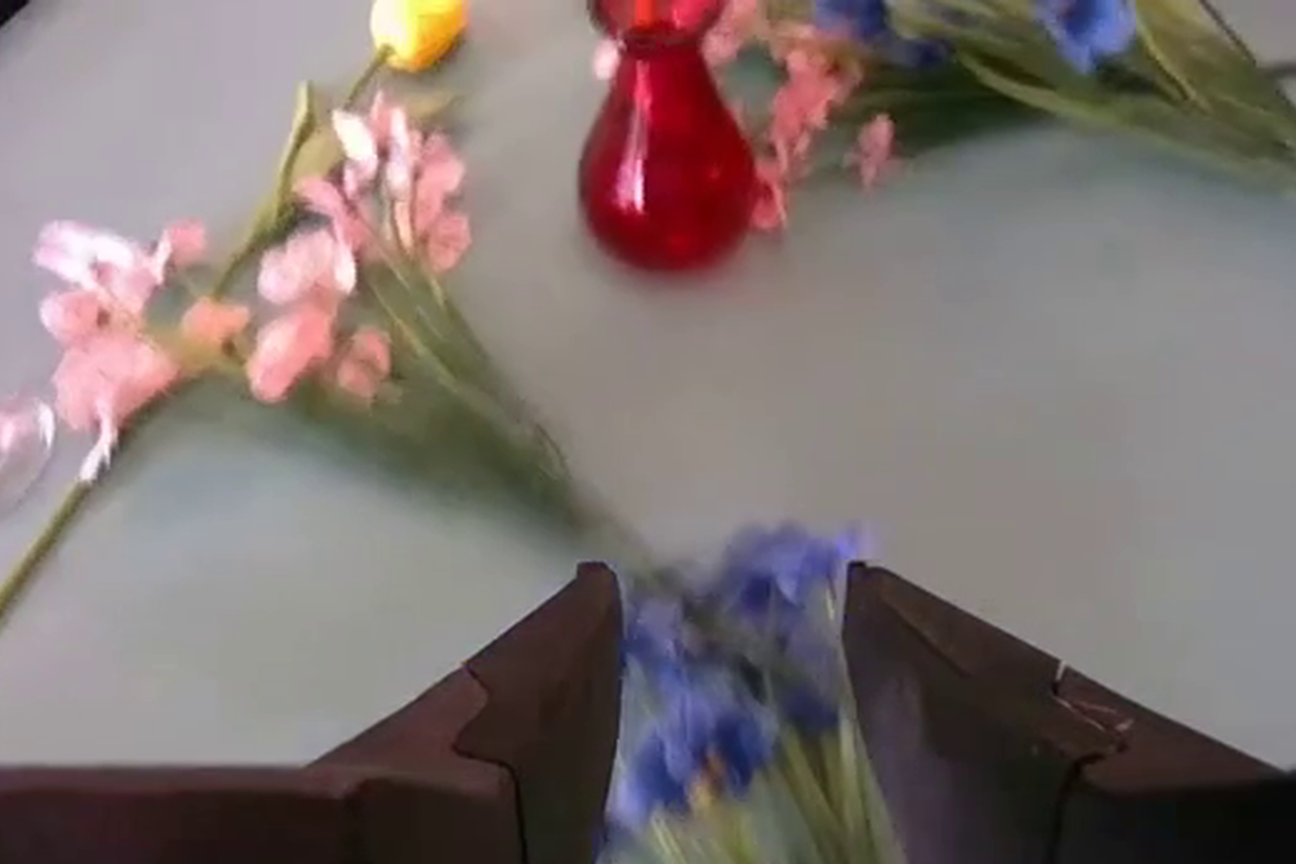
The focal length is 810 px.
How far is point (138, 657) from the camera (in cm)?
26.0
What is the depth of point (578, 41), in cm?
37.6
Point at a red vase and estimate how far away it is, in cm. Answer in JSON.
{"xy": [667, 151], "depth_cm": 27.6}
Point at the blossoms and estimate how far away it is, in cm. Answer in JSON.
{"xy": [730, 635], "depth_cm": 23.7}
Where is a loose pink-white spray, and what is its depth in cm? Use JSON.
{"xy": [333, 275], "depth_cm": 30.8}
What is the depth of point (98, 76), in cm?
37.6
